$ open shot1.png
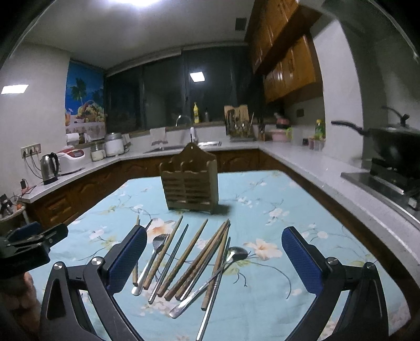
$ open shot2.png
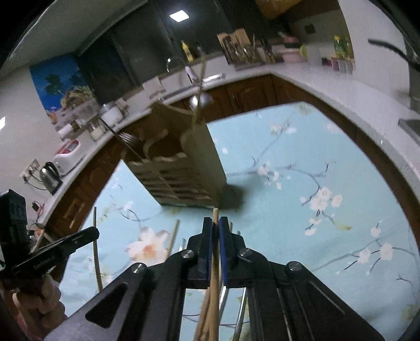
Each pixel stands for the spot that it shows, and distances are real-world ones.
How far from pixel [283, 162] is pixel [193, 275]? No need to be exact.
285 mm
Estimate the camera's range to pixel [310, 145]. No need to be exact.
296 mm
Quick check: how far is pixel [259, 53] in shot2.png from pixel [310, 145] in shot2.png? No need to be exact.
1463 mm
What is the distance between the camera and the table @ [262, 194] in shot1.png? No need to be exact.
515 mm
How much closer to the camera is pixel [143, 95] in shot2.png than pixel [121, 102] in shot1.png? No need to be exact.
388 mm
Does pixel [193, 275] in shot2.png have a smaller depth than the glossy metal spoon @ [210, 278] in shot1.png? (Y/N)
Y
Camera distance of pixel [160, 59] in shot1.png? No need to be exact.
1773 mm
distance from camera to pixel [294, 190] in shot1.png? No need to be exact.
518 mm
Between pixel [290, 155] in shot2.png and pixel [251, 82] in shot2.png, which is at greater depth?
pixel [251, 82] in shot2.png
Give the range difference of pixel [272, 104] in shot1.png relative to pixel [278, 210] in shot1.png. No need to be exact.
1476 mm
